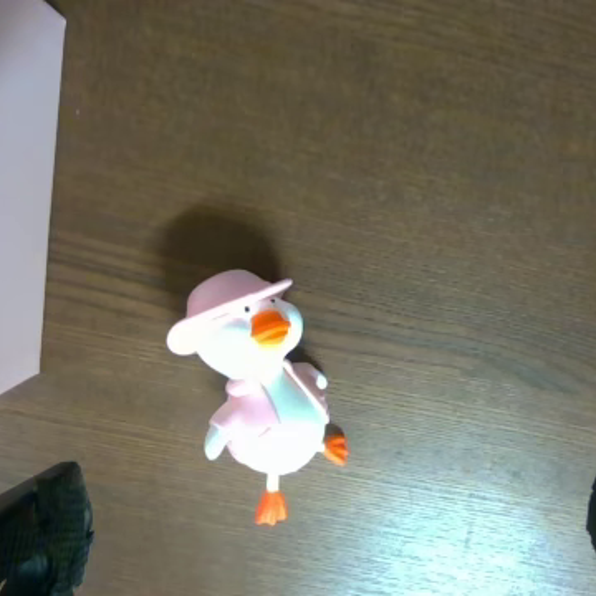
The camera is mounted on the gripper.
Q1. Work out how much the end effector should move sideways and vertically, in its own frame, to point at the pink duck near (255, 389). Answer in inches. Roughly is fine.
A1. 2 inches left, 3 inches down.

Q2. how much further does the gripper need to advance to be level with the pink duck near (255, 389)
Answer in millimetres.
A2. 145 millimetres.

